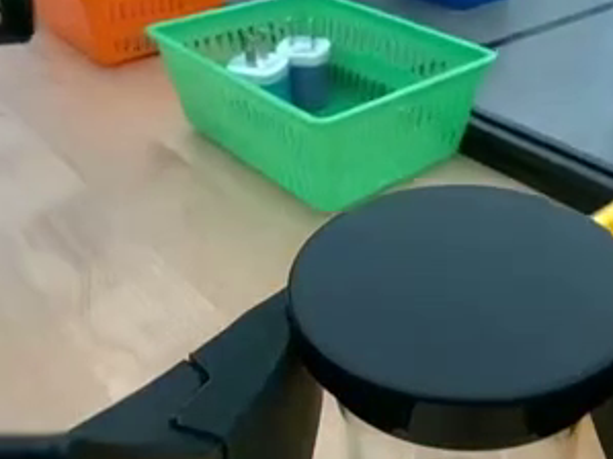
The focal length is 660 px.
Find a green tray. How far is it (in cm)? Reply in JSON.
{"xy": [343, 152], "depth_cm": 29.0}
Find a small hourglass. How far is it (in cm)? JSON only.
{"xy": [470, 291], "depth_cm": 8.5}
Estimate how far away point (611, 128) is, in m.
2.44
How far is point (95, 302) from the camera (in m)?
0.26
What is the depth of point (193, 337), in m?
0.25
